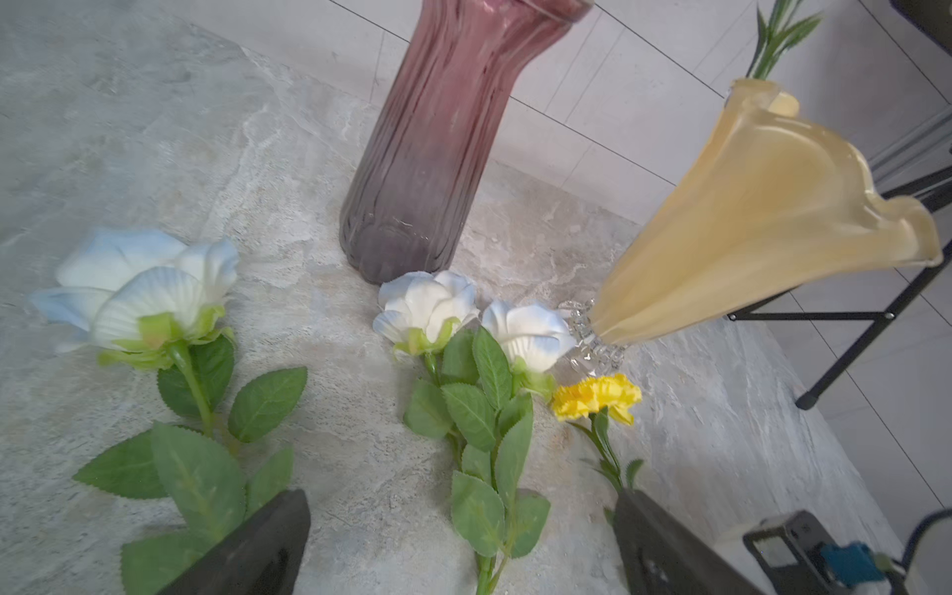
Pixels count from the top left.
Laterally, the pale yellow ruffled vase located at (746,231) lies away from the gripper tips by 17.5 cm right.
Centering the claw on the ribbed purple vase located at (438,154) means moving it 1.6 cm left and 7.4 cm up.
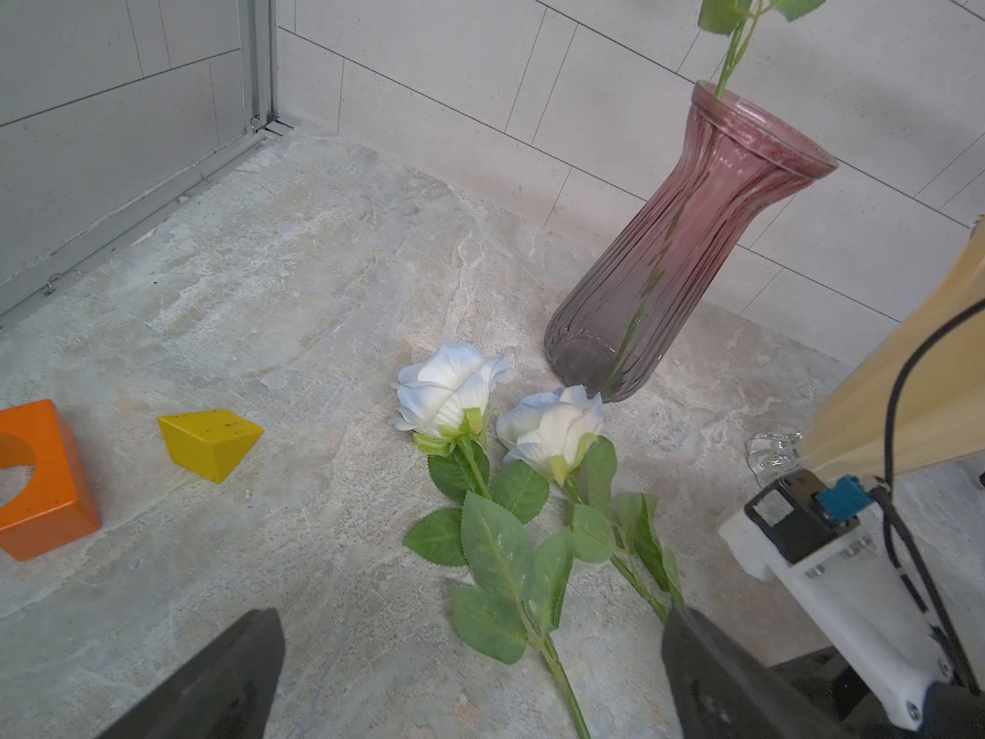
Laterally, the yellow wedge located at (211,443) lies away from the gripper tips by 13.3 cm left.
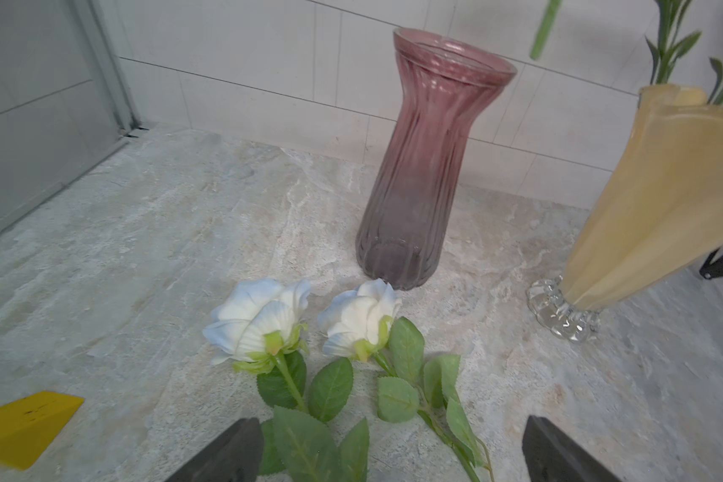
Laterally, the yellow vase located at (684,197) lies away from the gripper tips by 22.0 cm right.
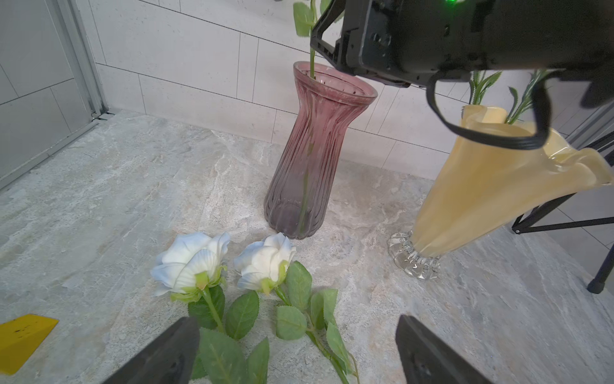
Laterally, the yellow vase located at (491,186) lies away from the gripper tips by 21.3 cm right.
